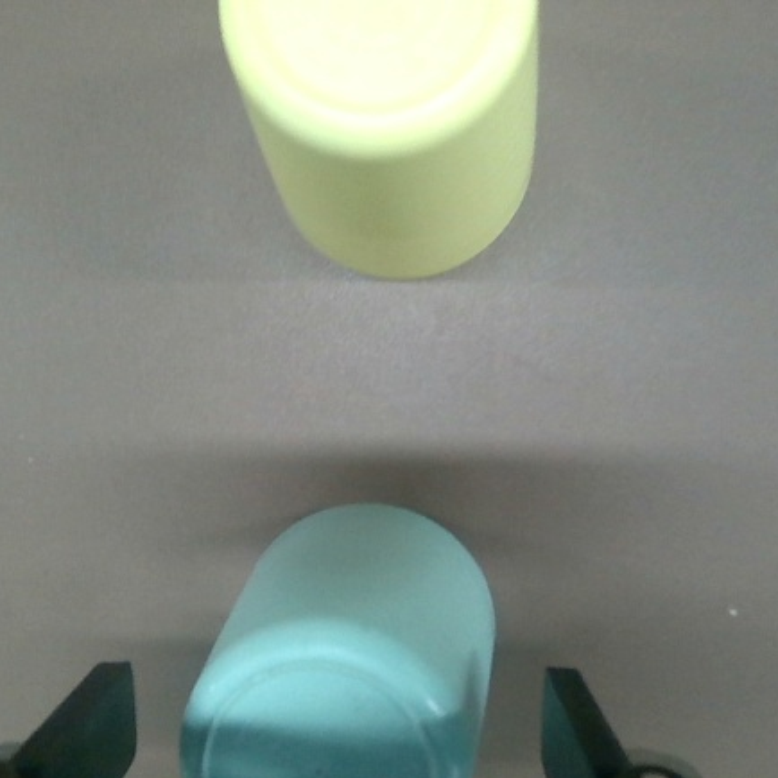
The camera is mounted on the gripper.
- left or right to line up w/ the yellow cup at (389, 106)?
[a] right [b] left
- a
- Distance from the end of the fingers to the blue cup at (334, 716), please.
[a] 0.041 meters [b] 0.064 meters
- a
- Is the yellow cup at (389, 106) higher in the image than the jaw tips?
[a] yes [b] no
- a
